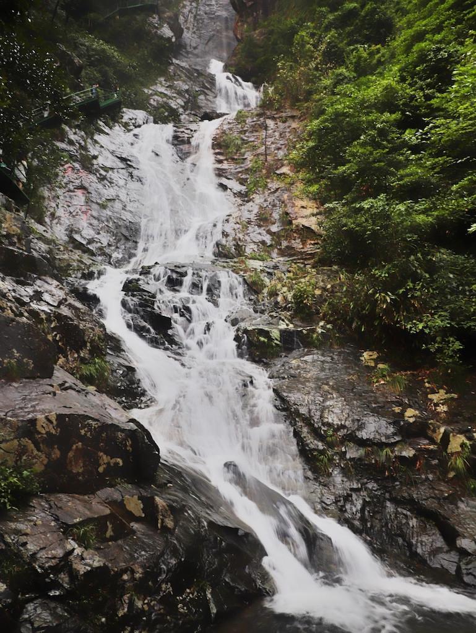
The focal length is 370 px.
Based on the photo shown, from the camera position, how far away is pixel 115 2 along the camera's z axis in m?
26.4

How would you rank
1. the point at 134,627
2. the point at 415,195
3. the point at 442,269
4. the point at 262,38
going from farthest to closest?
1. the point at 262,38
2. the point at 415,195
3. the point at 442,269
4. the point at 134,627

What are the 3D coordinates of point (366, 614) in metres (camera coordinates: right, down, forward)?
(1.52, 3.55, 4.36)

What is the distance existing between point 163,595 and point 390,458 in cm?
436

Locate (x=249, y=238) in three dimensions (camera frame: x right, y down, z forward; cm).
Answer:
(47, -328, 1534)

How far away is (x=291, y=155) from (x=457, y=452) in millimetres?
10906

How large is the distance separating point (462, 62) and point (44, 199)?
1443 centimetres

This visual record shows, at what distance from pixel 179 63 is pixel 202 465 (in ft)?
111

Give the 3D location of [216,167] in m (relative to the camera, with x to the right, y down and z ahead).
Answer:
(-1.20, -8.31, 20.36)

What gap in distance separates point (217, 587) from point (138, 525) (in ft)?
3.81

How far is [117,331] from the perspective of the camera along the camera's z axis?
9.51 metres

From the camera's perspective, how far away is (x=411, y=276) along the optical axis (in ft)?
27.8

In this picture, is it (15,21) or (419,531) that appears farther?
(419,531)

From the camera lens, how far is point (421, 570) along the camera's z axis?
206 inches

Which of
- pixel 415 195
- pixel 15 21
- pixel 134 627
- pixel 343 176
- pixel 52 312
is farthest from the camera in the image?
pixel 343 176

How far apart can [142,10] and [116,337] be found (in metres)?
30.6

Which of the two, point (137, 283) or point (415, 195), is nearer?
point (415, 195)

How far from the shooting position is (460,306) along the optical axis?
24.2 ft

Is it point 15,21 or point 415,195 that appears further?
point 415,195

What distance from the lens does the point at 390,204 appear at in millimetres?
8984

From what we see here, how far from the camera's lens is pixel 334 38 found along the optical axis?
63.4 feet

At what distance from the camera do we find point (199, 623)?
3.67 m

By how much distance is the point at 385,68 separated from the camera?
14.5 m
